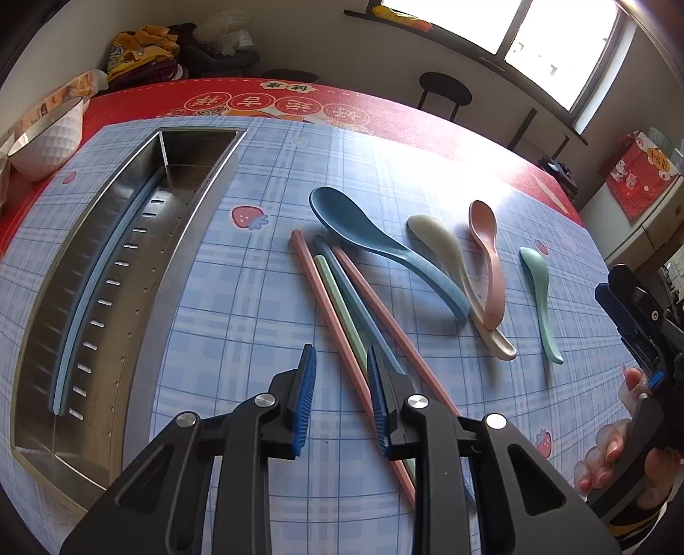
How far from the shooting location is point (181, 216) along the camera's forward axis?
17.0cm

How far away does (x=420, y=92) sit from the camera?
91.6cm

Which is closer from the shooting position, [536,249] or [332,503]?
[332,503]

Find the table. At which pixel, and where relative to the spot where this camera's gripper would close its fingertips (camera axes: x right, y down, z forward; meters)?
[240,299], offset (-0.060, -0.025, 0.020)

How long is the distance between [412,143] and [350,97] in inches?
6.39

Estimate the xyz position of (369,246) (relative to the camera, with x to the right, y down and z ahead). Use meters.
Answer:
(0.020, -0.026, 0.179)

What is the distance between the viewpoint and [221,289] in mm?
150

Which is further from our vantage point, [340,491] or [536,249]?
[536,249]

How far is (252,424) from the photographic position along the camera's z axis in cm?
6.3

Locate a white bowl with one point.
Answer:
(47, 141)

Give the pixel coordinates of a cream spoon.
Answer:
(449,256)

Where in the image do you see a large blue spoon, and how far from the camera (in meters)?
[376, 239], 0.186 meters

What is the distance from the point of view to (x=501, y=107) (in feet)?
2.972

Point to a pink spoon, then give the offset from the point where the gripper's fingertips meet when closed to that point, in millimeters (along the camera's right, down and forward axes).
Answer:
(490, 256), offset (125, -57, 63)

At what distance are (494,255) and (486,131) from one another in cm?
129.5

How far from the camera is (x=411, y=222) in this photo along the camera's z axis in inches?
8.28

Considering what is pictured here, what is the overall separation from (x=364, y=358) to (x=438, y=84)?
118.5 centimetres

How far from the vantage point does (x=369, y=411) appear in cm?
12.9

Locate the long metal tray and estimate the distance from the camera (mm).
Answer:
(184,239), 126 mm

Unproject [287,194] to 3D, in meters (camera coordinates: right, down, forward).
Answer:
(-0.043, -0.074, 0.206)

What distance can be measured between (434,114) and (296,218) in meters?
1.171

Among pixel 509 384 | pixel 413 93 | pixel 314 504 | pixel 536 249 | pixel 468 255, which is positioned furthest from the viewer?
pixel 413 93

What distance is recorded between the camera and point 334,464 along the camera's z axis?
113 mm
